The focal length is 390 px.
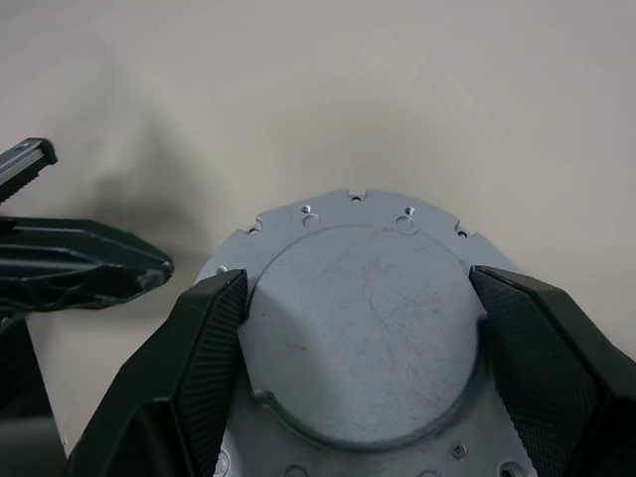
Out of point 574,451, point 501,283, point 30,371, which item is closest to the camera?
point 574,451

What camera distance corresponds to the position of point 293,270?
99 mm

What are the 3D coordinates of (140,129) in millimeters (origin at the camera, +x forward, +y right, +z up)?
(219, -96, 62)

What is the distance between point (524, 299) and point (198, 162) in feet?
0.540

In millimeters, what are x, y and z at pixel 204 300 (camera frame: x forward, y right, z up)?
(76, -21, -12)

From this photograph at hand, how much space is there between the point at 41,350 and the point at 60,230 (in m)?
0.061

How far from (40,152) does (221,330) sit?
13.4 centimetres

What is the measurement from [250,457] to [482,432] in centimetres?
4.7

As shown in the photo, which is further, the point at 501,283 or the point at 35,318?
the point at 35,318

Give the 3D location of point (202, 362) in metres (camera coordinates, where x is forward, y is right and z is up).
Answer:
(0.065, -0.018, -0.021)

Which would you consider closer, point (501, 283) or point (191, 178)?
point (501, 283)

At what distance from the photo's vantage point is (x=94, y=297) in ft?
0.424

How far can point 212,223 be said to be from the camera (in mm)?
174

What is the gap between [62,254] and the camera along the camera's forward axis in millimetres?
125

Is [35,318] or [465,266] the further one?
[35,318]

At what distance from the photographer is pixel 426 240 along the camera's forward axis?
4.00 inches

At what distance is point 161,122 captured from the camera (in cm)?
21.9

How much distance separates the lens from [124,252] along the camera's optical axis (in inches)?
5.11

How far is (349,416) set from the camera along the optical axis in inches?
3.13

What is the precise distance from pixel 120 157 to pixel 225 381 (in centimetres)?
17.2

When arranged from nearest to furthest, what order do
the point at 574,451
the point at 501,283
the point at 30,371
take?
the point at 574,451, the point at 501,283, the point at 30,371

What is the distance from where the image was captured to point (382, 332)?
3.48 inches

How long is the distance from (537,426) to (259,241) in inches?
2.93
